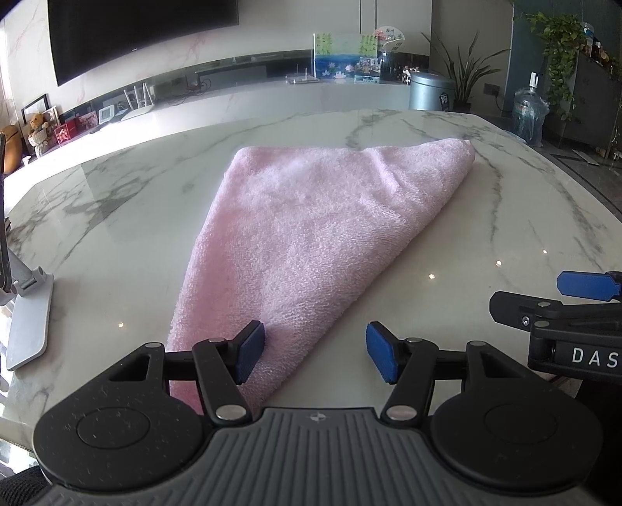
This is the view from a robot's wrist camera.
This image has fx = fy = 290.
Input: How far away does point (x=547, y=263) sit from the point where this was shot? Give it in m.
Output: approx. 0.203 meters
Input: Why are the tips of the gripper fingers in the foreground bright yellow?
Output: The tips of the gripper fingers are not yellow; they are blue.
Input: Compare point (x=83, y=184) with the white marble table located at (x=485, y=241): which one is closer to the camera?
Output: the white marble table located at (x=485, y=241)
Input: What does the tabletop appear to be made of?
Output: The tabletop appears to be made of marble or a marble-like stone.
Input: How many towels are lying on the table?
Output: There is one towel lying on the table.
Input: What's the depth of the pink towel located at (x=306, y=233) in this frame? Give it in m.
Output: approx. 0.201 meters
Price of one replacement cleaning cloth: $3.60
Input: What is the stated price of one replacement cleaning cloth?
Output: The stated price of one replacement cleaning cloth is $3.60.
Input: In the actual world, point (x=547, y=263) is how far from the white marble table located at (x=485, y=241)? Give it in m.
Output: approx. 0.069 meters
